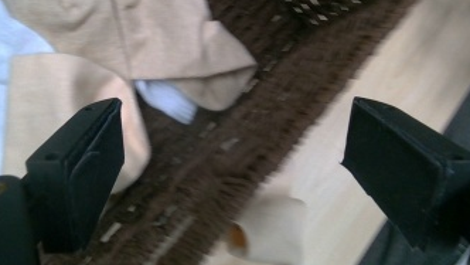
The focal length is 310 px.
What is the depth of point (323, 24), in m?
0.228
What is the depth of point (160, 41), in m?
0.212
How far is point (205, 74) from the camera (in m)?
0.209
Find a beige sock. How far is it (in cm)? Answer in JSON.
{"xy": [125, 19], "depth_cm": 20.6}
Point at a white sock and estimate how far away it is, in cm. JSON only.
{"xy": [160, 94], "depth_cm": 21.8}
